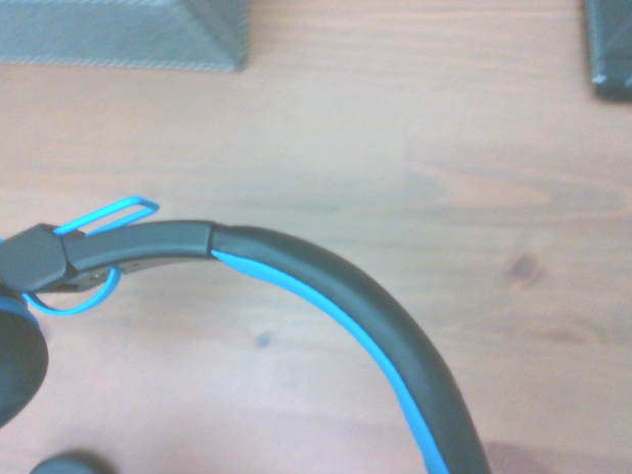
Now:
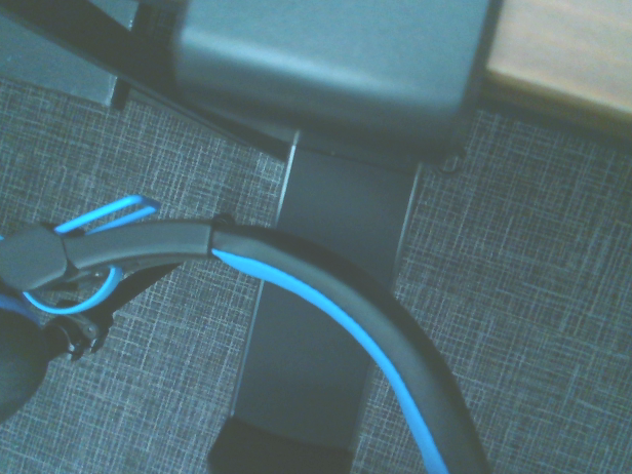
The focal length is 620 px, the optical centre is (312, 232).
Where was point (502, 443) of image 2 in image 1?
out of view
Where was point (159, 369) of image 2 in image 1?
out of view
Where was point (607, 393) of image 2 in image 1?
out of view
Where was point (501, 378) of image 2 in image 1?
out of view
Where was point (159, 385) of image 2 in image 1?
out of view
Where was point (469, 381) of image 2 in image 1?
out of view
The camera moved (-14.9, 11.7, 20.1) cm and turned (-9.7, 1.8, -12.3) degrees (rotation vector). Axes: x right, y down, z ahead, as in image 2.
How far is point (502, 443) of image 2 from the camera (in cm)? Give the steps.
Same point in image 1: out of view, so can't triangulate
Estimated depth ≈ 80.8 cm
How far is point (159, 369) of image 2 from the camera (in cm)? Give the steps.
Same point in image 1: out of view, so can't triangulate
Estimated depth ≈ 84.4 cm
